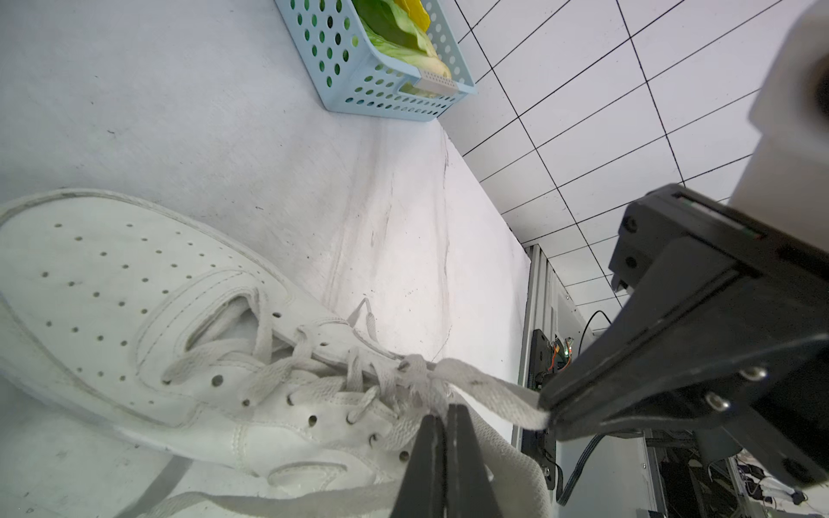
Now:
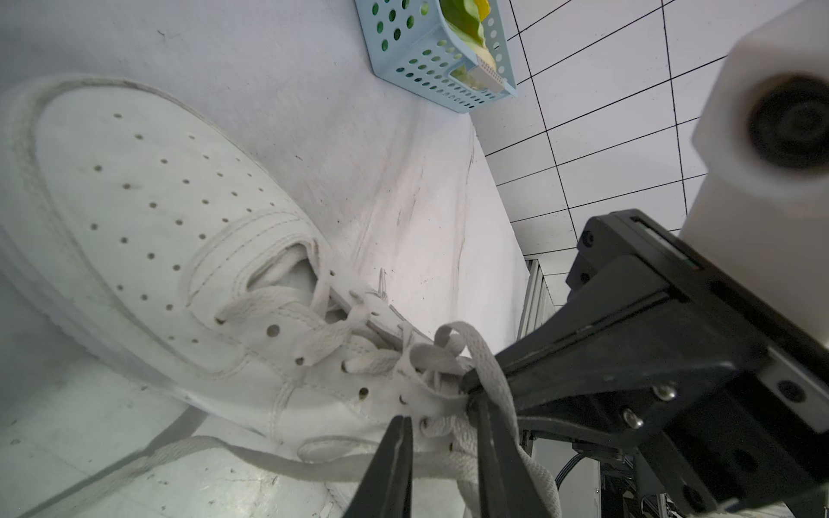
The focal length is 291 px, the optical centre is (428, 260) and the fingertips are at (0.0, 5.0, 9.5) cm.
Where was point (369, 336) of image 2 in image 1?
[312, 367]
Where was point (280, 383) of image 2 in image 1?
[234, 425]
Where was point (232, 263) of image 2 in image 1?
[173, 329]
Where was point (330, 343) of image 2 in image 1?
[270, 382]
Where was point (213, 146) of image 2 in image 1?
[152, 227]
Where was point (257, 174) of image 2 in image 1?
[198, 240]
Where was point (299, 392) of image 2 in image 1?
[252, 430]
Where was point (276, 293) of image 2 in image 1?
[213, 348]
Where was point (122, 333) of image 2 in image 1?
[91, 406]
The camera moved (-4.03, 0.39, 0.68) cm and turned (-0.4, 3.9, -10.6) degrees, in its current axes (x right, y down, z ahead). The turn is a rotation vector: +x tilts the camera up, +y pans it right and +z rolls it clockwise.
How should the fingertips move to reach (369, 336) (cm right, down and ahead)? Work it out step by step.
In image 1: (312, 367)
Lens distortion: small
Without the rotation = (312, 367) rotated by (0.4, -3.9, 10.6) degrees = (270, 342)
Disparity in x = 270 − 369 = -99 px
Pixels from centre = 270 − 428 = -158 px
Depth = (focal length × move right − pixels from centre × move ahead) / disparity = (291 × (-4.03) − (-158) × 0.68) / (-99) = (-1172.73 − (-107.44)) / (-99) = -1065.29 / (-99) = 10.8 cm
Right of the camera ≈ -2.2 cm
Down from the camera ≈ 2.6 cm
Offset = (right, down, depth) − fingertips = (-2.2, 2.6, 10.8) − (0.0, 5.0, 9.5) = (-2.2, -2.4, 1.3) cm
Is that point where the fingertips would close? no
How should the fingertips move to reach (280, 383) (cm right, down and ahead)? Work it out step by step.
In image 1: (234, 425)
Lens distortion: small
Without the rotation = (234, 425) rotated by (0.4, -3.9, 10.6) degrees = (176, 389)
Disparity in x = 176 − 280 = -104 px
Pixels from centre = 176 − 428 = -252 px
Depth = (focal length × move right − pixels from centre × move ahead) / disparity = (291 × (-4.03) − (-252) × 0.68) / (-104) = (-1172.73 − (-171.36)) / (-104) = -1001.37 / (-104) = 9.6 cm
Right of the camera ≈ -4.9 cm
Down from the camera ≈ 3.8 cm
Offset = (right, down, depth) − fingertips = (-4.9, 3.8, 9.6) − (0.0, 5.0, 9.5) = (-4.9, -1.2, 0.1) cm
Is that point where the fingertips would close? maybe
